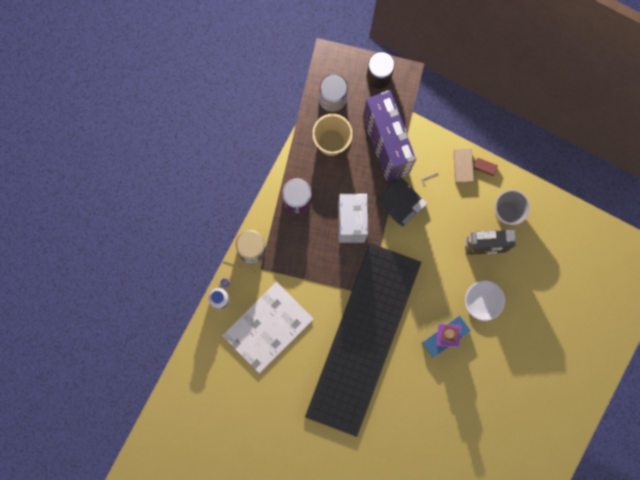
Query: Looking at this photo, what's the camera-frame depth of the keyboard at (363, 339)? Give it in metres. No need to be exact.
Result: 3.5 m.
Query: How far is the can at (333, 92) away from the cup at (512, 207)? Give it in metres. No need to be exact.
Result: 0.5 m.
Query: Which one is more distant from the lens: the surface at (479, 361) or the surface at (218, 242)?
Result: The surface at (218, 242).
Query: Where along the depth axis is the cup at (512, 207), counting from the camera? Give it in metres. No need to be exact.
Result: 3.5 m.
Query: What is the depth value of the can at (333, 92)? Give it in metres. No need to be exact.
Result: 3.4 m.
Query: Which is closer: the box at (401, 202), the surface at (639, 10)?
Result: The box at (401, 202).
